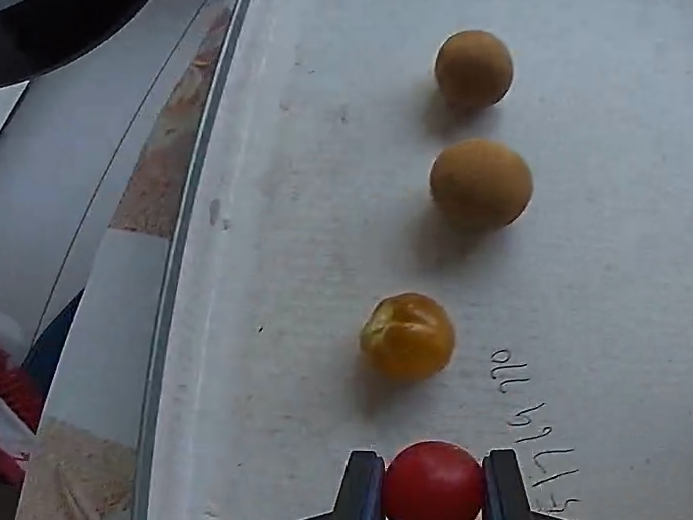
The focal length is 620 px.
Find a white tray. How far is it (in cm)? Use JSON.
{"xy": [625, 328], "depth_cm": 17.3}
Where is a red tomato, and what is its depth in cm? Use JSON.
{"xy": [430, 482], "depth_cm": 11.0}
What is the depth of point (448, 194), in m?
0.159
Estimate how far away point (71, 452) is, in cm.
15.5
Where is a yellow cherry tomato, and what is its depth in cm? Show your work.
Pixel: (408, 337)
Edge pixels: (370, 314), (448, 361)
Apparent size = sqrt((448 - 370)^2 + (361 - 314)^2) = 91 px
Actual size ≈ 2.2 cm
Depth = focal length * actual size / apparent size = 620 * 2.2 / 91 = 15.0 cm
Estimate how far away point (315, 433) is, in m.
0.158
